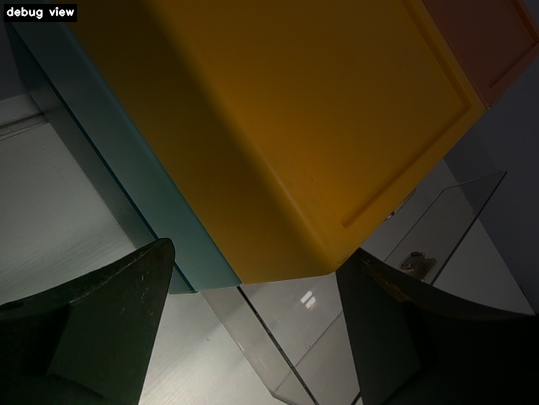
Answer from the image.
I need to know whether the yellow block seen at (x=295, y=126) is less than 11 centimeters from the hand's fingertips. Yes.
